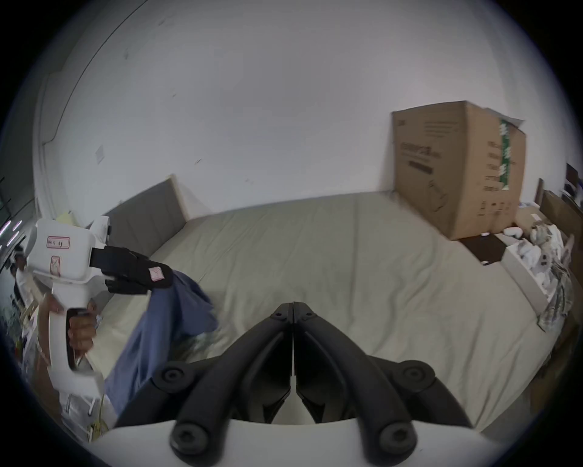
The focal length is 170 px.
- the spot at (390,352) z distance from camera (centimeters): 24
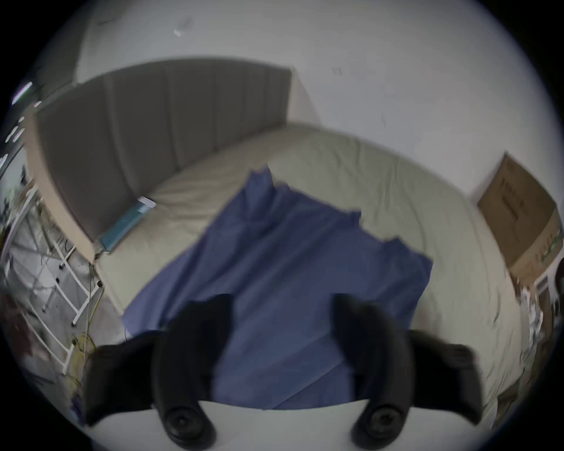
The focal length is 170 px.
- the spot at (260,104) z distance from camera (centimeters): 59
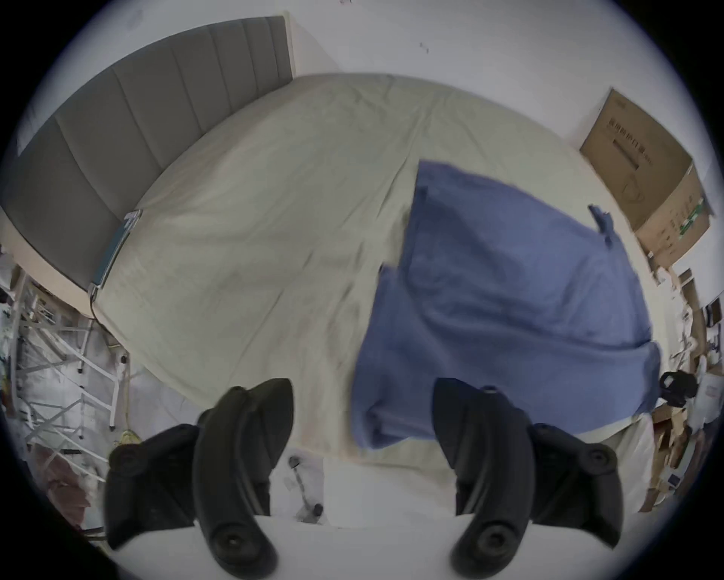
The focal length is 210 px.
- the spot at (453,162) z distance from camera (centimeters): 28
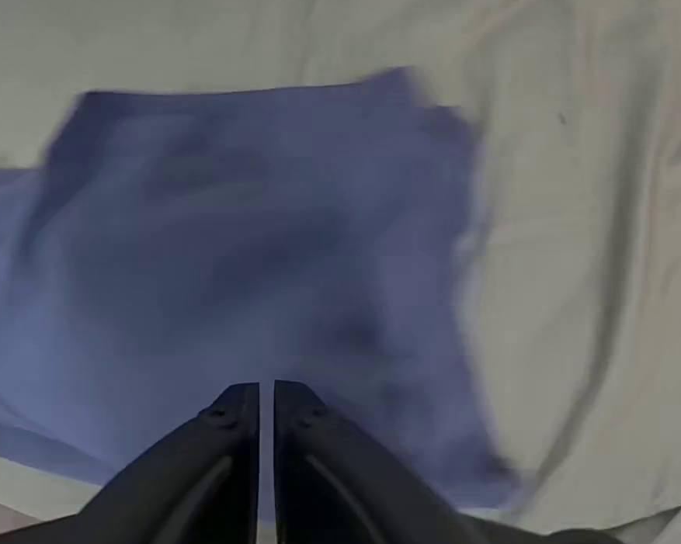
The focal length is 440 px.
- the spot at (539,341) z distance from camera (centimeters): 17
